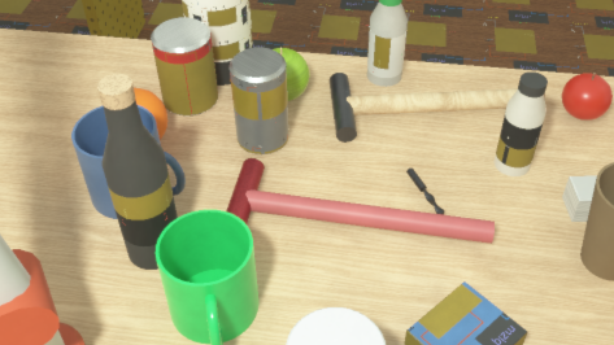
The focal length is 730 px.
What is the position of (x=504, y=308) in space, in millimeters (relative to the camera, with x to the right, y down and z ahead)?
(202, 139, 749)

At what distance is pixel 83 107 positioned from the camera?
976 millimetres

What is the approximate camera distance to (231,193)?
864mm

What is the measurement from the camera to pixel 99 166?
777mm

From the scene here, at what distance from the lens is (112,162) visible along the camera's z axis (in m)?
0.684

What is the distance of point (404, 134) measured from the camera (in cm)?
93.2

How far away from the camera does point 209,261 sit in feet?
2.531

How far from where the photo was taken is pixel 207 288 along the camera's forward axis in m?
0.658

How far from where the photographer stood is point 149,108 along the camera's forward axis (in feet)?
2.868

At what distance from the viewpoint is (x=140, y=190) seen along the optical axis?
0.700 meters
